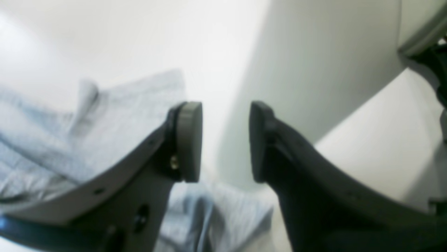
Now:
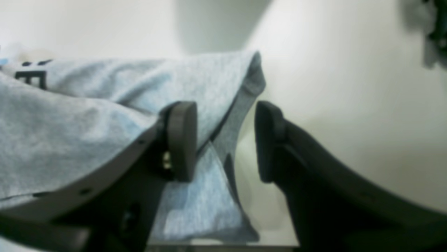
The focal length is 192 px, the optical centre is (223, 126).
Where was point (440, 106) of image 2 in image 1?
out of view
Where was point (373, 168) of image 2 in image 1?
out of view
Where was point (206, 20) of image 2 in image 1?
[243, 150]
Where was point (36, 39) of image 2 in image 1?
[114, 110]
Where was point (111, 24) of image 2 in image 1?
hidden
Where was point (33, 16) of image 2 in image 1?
[120, 93]
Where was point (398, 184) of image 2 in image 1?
out of view
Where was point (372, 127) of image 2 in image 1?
out of view
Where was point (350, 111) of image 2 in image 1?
out of view
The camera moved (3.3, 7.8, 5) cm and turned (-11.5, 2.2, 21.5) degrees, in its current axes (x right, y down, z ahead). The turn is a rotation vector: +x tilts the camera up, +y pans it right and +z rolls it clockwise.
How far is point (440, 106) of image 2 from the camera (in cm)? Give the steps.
Same point in image 1: out of view, so can't triangulate
Estimated depth: about 17.7 cm
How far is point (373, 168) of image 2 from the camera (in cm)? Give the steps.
Same point in image 1: out of view, so can't triangulate
Estimated depth: about 17.9 cm
